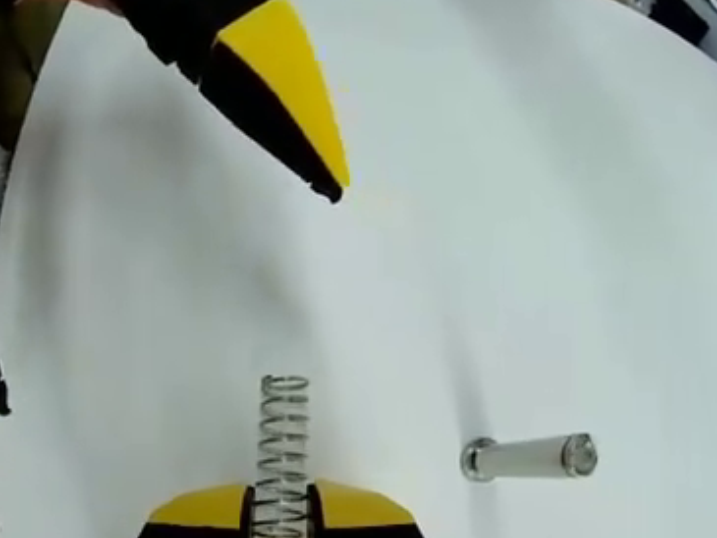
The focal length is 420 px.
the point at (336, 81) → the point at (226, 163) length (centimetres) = 8
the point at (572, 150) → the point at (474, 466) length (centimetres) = 19
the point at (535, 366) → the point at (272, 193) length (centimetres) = 13
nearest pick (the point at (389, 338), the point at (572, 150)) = point at (389, 338)
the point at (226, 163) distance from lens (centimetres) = 17
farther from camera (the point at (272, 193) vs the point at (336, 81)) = point at (336, 81)
